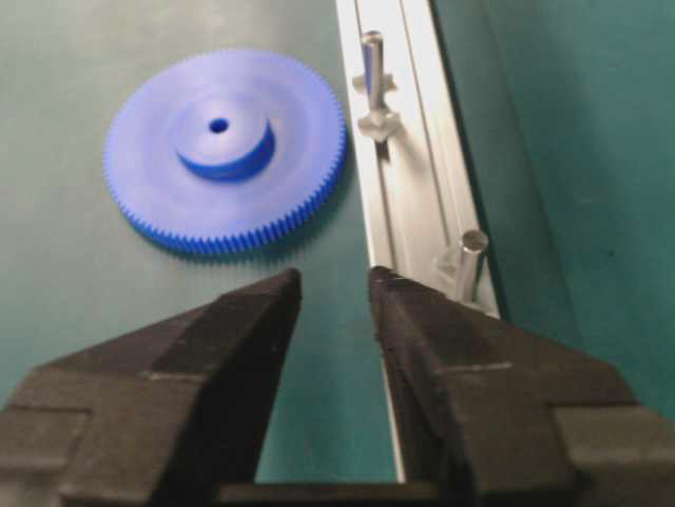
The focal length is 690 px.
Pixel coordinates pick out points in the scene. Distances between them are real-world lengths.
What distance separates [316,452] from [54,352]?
15.5cm

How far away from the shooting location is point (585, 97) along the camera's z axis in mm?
425

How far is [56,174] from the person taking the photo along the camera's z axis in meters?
0.43

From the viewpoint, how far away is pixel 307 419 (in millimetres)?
340

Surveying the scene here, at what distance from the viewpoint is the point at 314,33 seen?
1.558 feet

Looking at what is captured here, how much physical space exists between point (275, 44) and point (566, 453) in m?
0.44

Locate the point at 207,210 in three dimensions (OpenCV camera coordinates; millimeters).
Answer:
(-71, -30, 390)

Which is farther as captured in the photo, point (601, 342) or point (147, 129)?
point (147, 129)

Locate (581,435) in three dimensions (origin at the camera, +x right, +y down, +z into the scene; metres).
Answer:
(0.028, 0.020, 0.078)

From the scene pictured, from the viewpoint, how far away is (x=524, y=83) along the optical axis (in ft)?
1.43

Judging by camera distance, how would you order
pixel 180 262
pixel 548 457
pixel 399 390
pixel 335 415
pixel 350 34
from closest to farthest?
pixel 548 457, pixel 399 390, pixel 335 415, pixel 180 262, pixel 350 34

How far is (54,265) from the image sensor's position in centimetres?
40.0

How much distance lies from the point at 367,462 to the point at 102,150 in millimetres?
261

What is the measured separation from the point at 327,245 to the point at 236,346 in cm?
29.1

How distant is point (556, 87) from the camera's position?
16.98 inches

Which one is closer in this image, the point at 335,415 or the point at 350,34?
the point at 335,415

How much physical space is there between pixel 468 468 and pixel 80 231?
0.37m

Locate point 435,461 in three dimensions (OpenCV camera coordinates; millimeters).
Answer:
(16, 31, 109)

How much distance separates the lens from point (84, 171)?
43.3cm

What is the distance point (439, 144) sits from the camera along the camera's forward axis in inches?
15.69

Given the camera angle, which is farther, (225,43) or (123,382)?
(225,43)

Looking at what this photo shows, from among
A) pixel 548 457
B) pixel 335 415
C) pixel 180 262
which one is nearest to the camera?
pixel 548 457

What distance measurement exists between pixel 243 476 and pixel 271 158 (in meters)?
0.30
